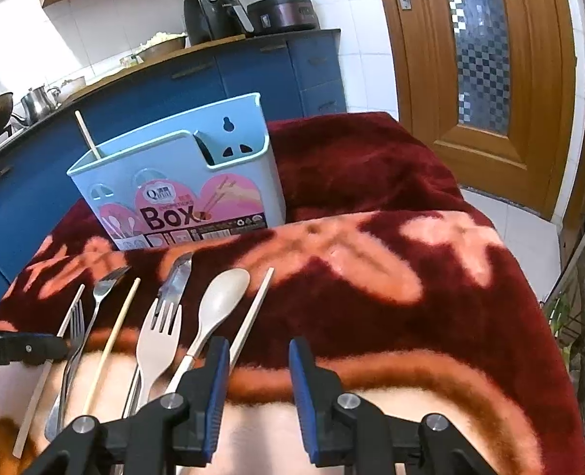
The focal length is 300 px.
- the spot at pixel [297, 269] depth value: 0.21 metres
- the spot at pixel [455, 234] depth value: 0.21 metres
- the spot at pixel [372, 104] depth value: 1.39 metres
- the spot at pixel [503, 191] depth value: 1.16 metres
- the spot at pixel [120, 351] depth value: 0.17 metres
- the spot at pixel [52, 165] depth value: 0.53 metres
